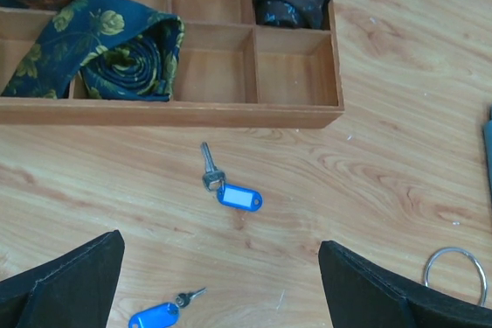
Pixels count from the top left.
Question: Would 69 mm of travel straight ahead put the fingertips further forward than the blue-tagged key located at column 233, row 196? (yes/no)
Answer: No.

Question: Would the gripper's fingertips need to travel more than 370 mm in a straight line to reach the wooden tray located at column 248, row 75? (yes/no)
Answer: No.

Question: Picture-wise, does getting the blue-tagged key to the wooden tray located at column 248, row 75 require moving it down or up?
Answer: Up.

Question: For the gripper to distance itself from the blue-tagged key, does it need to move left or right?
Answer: Left.

